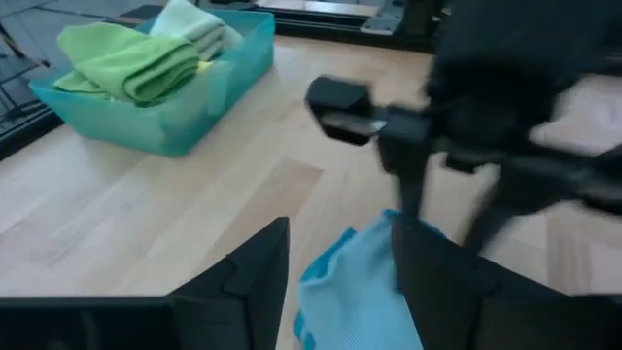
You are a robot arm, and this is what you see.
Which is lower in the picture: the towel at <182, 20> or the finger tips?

the finger tips

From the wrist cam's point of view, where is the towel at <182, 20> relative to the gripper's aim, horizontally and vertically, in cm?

18.4 left, 11.0 up

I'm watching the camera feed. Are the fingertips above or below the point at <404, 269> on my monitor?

above

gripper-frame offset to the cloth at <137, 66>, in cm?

18.3 left, 5.4 up, 22.6 forward

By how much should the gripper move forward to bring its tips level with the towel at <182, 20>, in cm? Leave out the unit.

36.0

